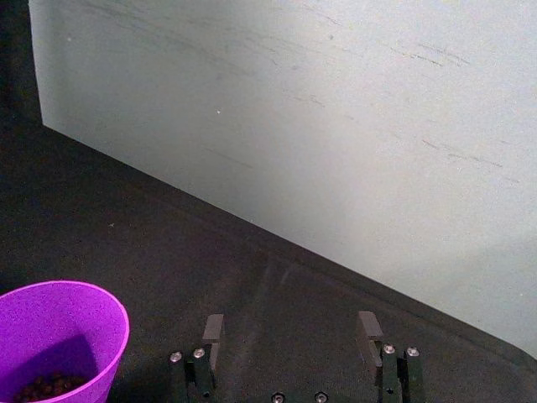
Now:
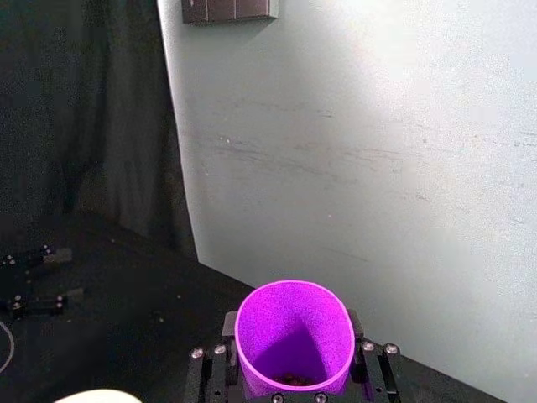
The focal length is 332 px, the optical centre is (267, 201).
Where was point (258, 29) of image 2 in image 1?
out of view
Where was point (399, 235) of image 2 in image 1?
[287, 141]
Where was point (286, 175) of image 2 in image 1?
[174, 54]
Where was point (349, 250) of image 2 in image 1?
[233, 154]
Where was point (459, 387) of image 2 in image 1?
[327, 265]
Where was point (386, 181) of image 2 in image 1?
[284, 78]
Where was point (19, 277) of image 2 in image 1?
out of view
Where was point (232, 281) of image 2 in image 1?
[85, 148]
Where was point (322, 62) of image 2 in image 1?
out of view
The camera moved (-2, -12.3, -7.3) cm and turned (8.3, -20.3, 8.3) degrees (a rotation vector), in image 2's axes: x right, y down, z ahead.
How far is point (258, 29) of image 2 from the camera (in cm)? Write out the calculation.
In image 1: out of view, so can't triangulate
Depth by eye ≈ 75.7 cm
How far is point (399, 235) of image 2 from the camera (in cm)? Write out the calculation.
In image 1: (287, 141)
Lens distortion: small
Corrected for the turn = (287, 141) rotated by (-8.3, 20.3, -8.3) degrees = (405, 176)
Disparity in y = 176 - 235 = -59 px
Pixels from centre = 176 - 201 = -25 px
Depth = (focal length * move down - pixels from centre * move ahead) / disparity = (332 * (-12.3) - (-25) * (-7.3)) / (-59) = (-4083.6 - 182.5) / (-59) = -4266.1 / (-59) = 72.3 cm
